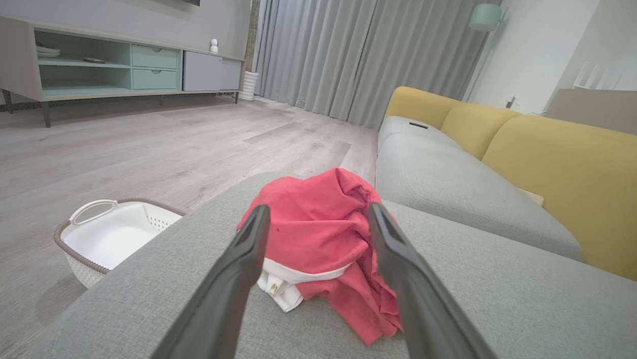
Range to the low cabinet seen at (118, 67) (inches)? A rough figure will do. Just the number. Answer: 61
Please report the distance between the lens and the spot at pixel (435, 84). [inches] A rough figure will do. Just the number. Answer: 137
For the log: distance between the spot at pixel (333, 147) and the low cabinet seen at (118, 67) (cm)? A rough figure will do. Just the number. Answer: 164
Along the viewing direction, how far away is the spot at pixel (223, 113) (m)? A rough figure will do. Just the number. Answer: 2.43
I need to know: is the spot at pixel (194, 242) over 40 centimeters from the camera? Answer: No.
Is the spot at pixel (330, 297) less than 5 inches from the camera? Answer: No.
